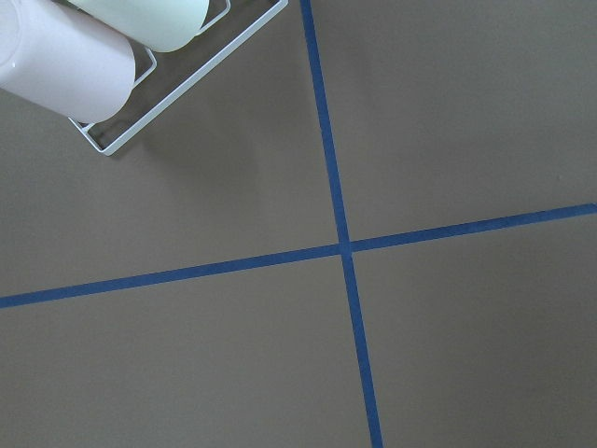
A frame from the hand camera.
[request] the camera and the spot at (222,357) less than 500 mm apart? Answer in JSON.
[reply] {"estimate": true}
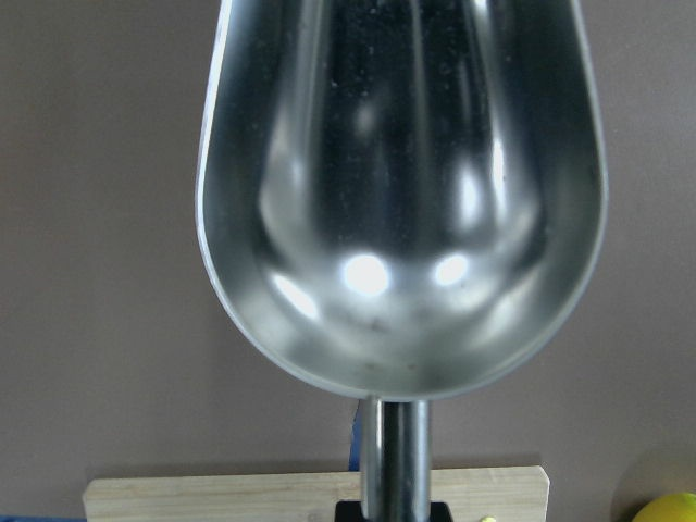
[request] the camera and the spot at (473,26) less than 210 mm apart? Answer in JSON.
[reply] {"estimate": true}
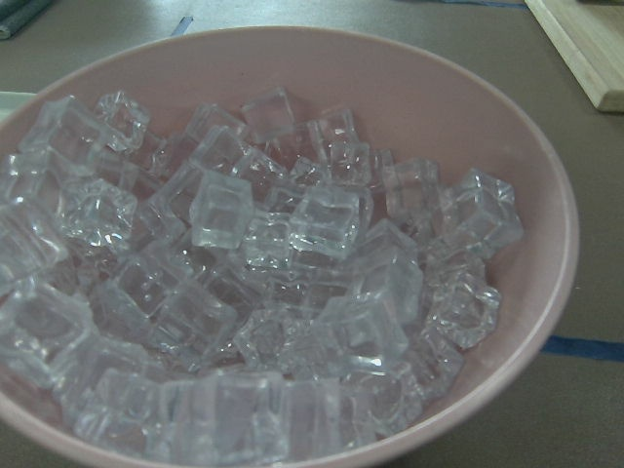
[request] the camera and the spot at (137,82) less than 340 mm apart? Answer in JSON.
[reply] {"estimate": true}
